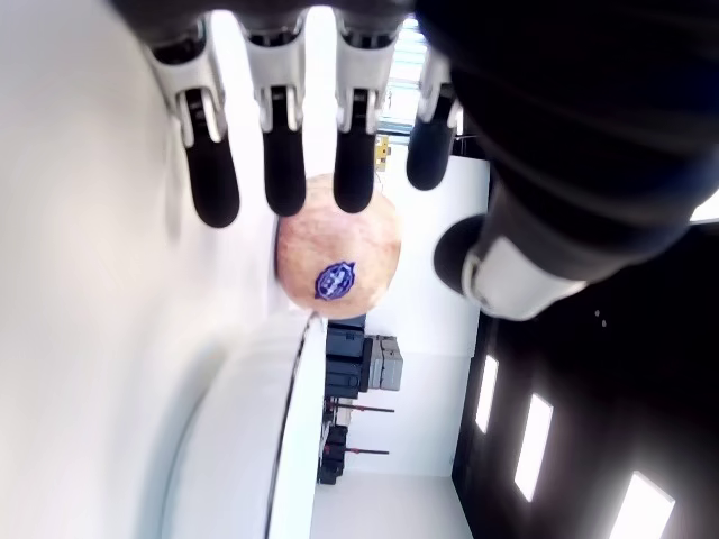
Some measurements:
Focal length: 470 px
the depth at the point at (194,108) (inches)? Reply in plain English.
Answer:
That's 3.5 in.
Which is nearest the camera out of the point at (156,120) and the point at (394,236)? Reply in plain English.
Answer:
The point at (156,120).
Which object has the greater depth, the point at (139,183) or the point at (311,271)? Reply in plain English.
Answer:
The farther one is the point at (311,271).
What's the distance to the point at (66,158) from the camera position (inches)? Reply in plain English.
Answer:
Close to 2.4 in.
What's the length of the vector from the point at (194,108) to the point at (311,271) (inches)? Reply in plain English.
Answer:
5.9 in or so.
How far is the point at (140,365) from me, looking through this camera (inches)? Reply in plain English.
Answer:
About 3.9 in.
